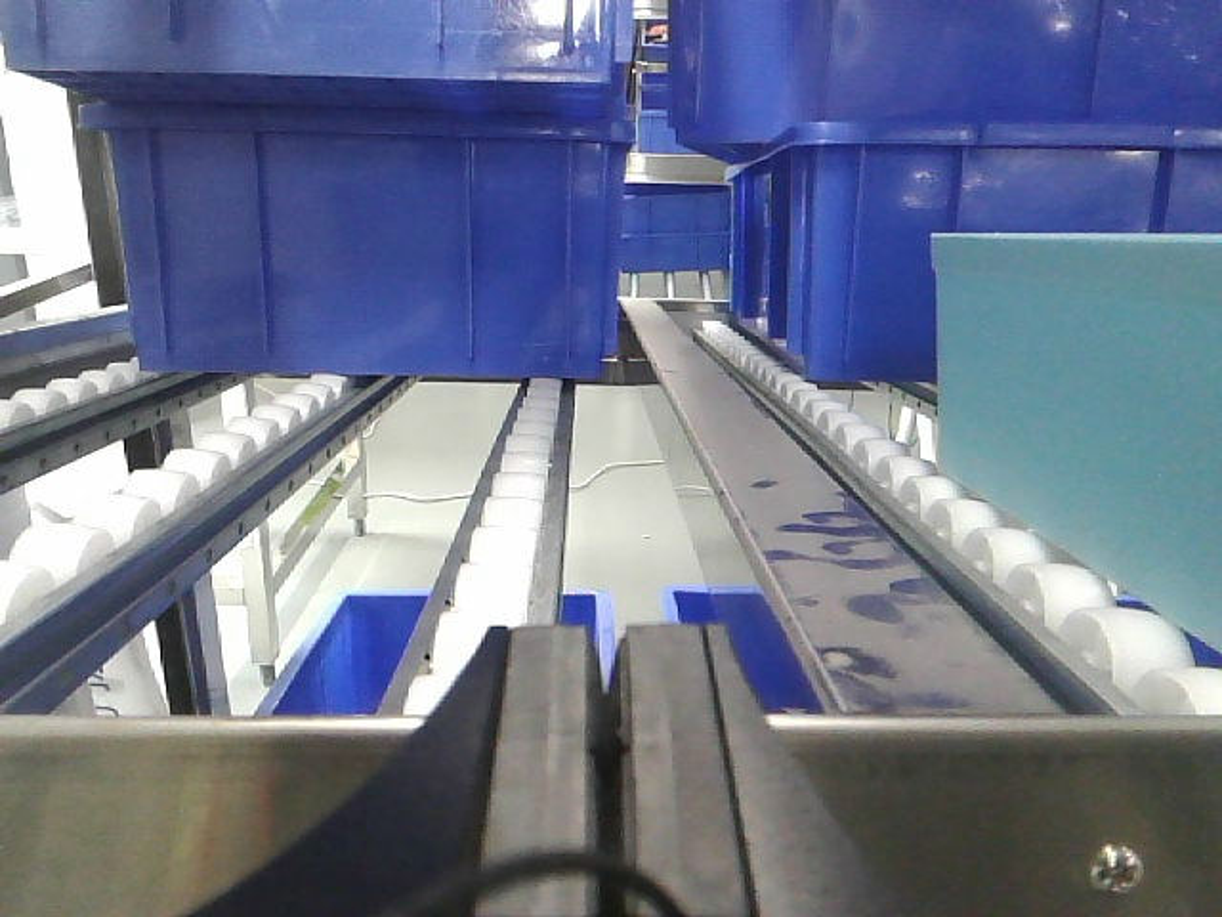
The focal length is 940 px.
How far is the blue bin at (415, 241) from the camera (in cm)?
60.3
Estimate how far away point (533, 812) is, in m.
0.078
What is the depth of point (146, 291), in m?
0.618
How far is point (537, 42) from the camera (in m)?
0.507
